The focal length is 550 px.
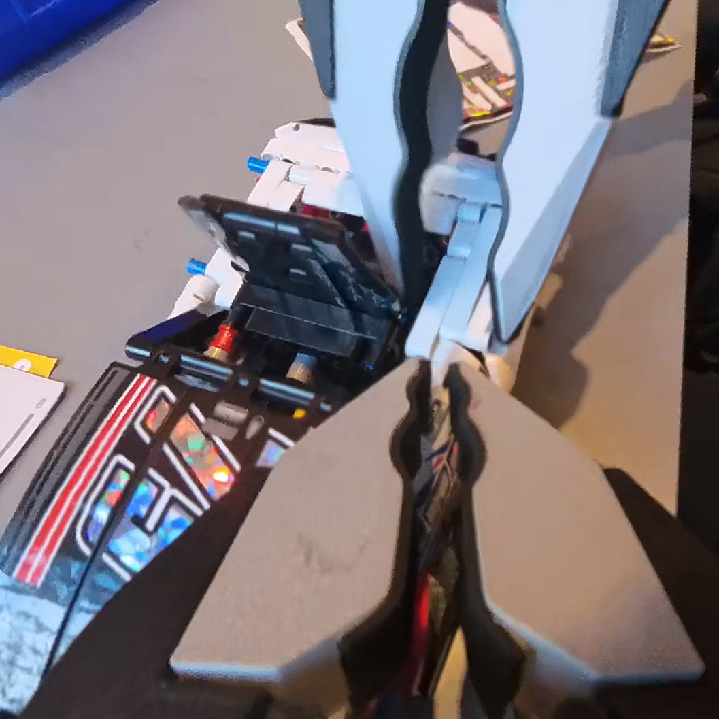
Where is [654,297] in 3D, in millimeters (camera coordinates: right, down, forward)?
(135, -27, 236)

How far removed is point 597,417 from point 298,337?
0.123 metres

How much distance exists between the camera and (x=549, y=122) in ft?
0.427

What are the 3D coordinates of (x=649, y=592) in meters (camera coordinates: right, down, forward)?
(0.039, 0.032, 0.065)

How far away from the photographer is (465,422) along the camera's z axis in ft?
0.344

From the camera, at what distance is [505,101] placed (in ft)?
1.062

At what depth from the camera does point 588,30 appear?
4.74 inches

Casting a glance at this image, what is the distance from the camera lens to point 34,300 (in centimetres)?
29.4

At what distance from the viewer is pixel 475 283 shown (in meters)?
0.176

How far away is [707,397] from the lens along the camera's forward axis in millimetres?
302

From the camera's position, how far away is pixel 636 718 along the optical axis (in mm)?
52

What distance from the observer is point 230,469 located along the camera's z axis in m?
0.136

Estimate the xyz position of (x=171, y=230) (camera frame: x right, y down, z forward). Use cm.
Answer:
(-9.2, -6.2, 30.8)

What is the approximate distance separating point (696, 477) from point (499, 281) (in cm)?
20.6
